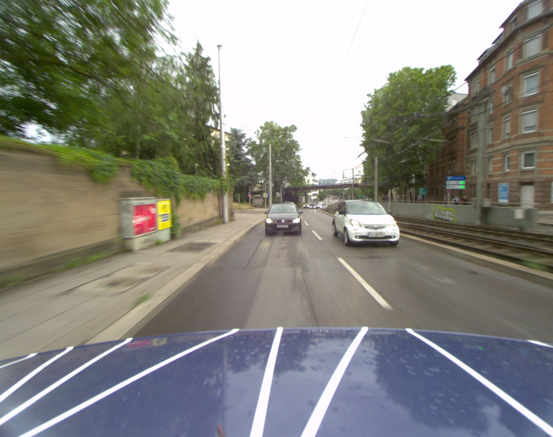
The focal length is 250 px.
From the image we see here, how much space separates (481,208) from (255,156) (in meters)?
58.3

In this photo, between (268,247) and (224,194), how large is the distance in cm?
759

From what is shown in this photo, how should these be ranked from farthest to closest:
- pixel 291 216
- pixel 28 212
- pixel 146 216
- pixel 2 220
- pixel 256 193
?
pixel 256 193 > pixel 291 216 > pixel 146 216 > pixel 28 212 > pixel 2 220

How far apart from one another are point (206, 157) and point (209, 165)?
24.6 inches

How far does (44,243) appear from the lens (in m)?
4.84

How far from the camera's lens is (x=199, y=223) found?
1243 cm

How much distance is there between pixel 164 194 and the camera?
29.2 ft

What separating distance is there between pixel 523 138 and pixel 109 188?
106ft

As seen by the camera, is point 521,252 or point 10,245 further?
point 521,252

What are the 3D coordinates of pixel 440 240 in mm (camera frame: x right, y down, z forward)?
(7010, 915, 10721)

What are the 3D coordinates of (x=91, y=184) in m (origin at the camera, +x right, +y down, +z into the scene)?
(-4.20, -0.78, 5.72)

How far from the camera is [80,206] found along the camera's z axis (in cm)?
561

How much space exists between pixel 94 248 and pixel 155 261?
135 cm

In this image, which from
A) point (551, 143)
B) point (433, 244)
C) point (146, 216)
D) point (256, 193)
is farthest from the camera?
point (256, 193)

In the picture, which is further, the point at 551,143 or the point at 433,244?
the point at 551,143

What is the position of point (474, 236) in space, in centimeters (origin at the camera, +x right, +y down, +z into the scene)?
(847, 74, 1072)

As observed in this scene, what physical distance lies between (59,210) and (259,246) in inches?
225

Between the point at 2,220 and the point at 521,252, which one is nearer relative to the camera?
the point at 2,220

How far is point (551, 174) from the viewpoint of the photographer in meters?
21.5

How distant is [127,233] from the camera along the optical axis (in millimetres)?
6758

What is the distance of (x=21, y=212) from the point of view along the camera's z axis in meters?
4.43

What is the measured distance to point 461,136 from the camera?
3603cm

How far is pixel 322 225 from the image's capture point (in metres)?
16.1
